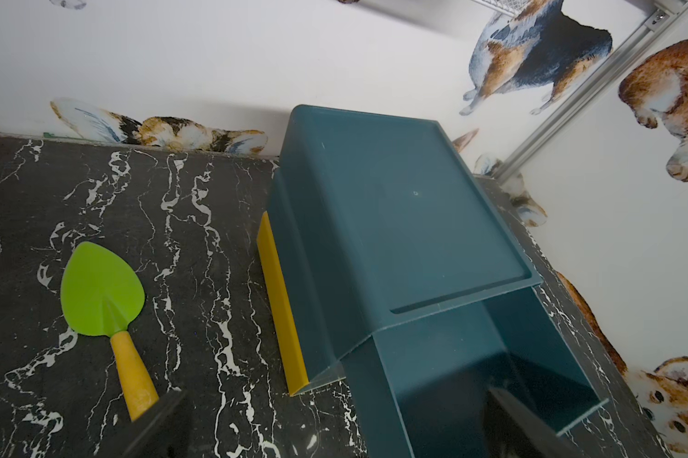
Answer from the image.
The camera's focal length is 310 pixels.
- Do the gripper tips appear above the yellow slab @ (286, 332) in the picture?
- No.
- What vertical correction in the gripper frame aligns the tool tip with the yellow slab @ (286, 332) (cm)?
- For the arm to point straight at the yellow slab @ (286, 332), its up/down shift in the gripper's frame is 15.8 centimetres down.
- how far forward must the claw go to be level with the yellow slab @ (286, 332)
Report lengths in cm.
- 19.6 centimetres from the fingertips.
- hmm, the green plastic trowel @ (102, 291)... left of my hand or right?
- Hmm, left.
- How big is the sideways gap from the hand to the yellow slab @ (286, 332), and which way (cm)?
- Best guess: 5.9 centimetres to the left.
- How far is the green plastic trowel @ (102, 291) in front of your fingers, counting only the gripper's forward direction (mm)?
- Something like 212 millimetres.
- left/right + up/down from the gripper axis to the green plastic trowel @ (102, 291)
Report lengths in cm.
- It's 25.9 centimetres to the left and 11.9 centimetres down in the gripper's frame.
